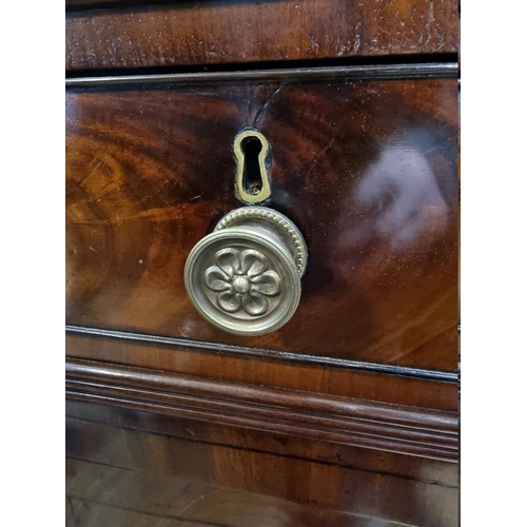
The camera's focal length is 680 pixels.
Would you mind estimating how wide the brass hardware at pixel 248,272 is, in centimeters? Somewhere near 3.7 cm.
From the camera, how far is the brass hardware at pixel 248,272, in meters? The camera is 0.215 m from the brass hardware at pixel 248,272.
